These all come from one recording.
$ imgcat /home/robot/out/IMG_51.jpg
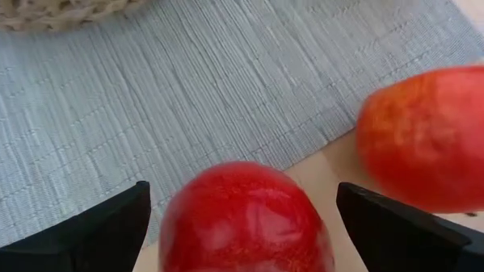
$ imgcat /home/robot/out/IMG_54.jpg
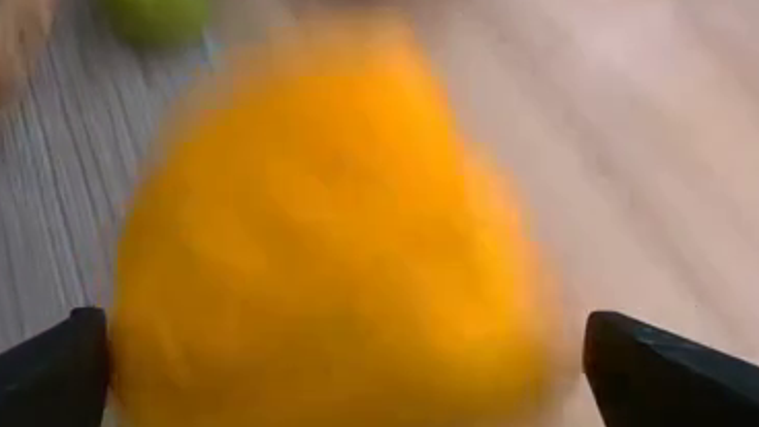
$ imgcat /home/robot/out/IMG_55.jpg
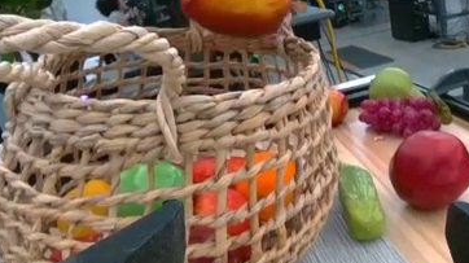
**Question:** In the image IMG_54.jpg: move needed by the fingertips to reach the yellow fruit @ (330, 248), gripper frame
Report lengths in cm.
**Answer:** 0.6 cm to the left, 2.2 cm up, 1.6 cm back

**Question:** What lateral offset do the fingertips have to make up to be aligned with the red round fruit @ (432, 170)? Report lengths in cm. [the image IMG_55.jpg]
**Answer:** 13.0 cm to the right

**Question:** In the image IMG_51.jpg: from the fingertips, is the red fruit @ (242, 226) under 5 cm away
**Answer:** yes

